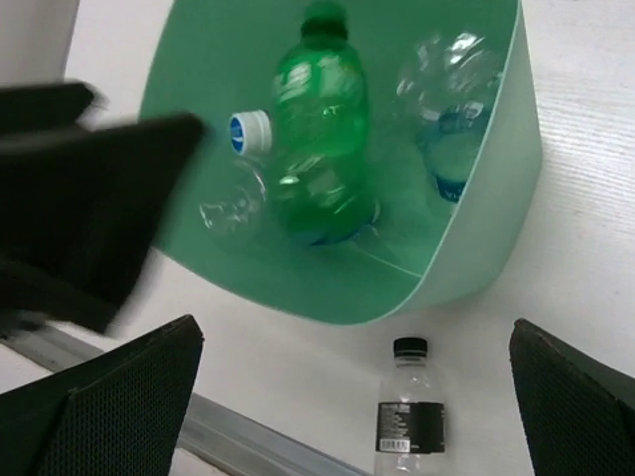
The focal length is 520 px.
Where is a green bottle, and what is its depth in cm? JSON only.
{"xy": [324, 202], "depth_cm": 31.3}
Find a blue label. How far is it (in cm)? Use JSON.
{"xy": [237, 138], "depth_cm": 34.7}
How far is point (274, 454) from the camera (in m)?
0.57
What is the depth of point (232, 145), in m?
0.34
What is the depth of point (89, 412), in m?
0.09
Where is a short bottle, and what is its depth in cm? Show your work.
Location: (412, 411)
Opposite edges: (378, 416), (445, 416)
Apparent size = 445 - 378 = 67 px
True size ≈ 5.9 cm
Distance = focal length * true size / apparent size = 520 * 5.9 / 67 = 45.8 cm
